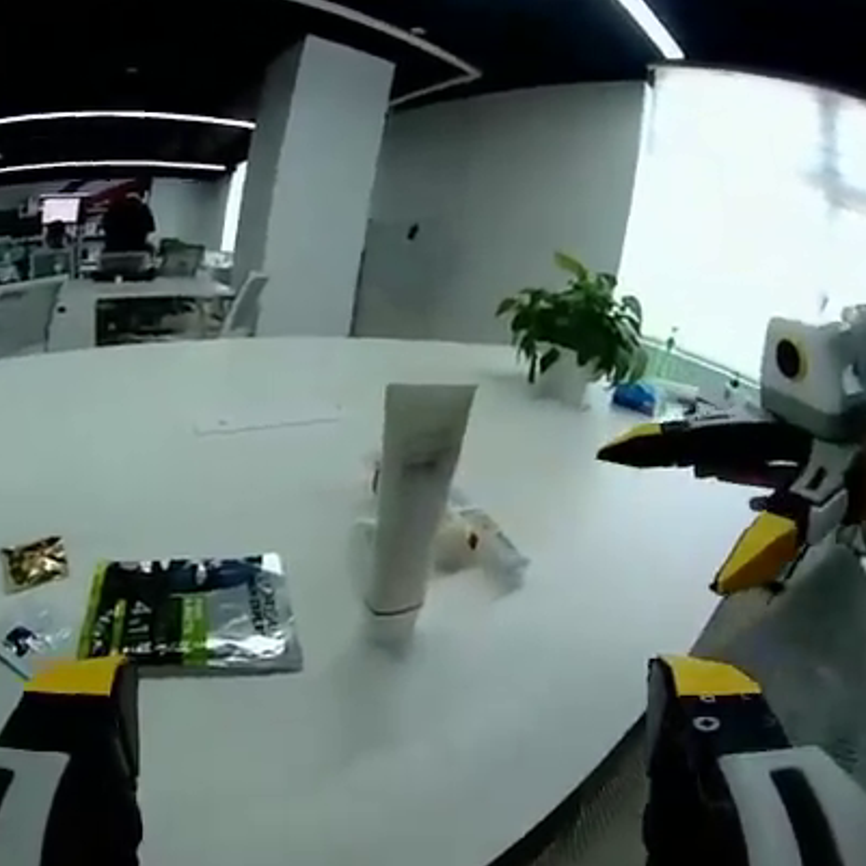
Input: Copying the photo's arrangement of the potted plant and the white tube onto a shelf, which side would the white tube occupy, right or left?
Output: Left
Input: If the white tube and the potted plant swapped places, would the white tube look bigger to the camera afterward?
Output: No
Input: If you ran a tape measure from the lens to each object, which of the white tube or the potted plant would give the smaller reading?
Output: The white tube
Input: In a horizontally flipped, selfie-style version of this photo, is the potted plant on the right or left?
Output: Left
